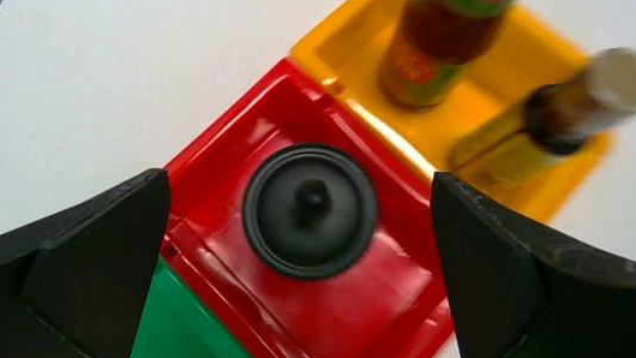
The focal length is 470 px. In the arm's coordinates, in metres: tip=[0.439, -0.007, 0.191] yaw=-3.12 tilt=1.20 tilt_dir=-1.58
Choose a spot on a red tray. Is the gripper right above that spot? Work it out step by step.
Red tray: at (343, 341)
Going straight down, the gripper lands at: (293, 206)
Error right in the picture ≈ 0.035 m
Error up in the picture ≈ -0.068 m
Picture right, in the arm's axes = (cos(yaw), sin(yaw)) = (cos(-3.12), sin(-3.12)) = (-1.000, -0.022)
Picture up, in the arm's axes = (-sin(yaw), cos(yaw)) = (0.022, -1.000)
Move = error right × picture right + error up × picture up = 0.035 × (-1.000, -0.022) + (-0.068) × (0.022, -1.000) = (-0.036, 0.067) m
Target = tip + move = (0.439, -0.007) + (-0.036, 0.067) = (0.403, 0.060) m
Distance to move = √((-0.036)² + 0.067²) = 0.076 m
Lined up (within 0.02 m)? 0.076 ≥ 0.02, so no
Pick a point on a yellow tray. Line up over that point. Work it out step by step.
Yellow tray: at (341, 53)
Going straight down, the gripper lands at: (293, 206)
Error right in the picture ≈ 0.031 m
Error up in the picture ≈ 0.110 m
Picture right, in the arm's axes = (cos(yaw), sin(yaw)) = (cos(-3.12), sin(-3.12)) = (-1.000, -0.022)
Picture up, in the arm's axes = (-sin(yaw), cos(yaw)) = (0.022, -1.000)
Move = error right × picture right + error up × picture up = 0.031 × (-1.000, -0.022) + 0.110 × (0.022, -1.000) = (-0.029, -0.111) m
Target = tip + move = (0.439, -0.007) + (-0.029, -0.111) = (0.410, -0.118) m
Distance to move = √((-0.029)² + (-0.111)²) = 0.115 m
Already lined up (within 0.02 m)? 0.115 ≥ 0.02, so no
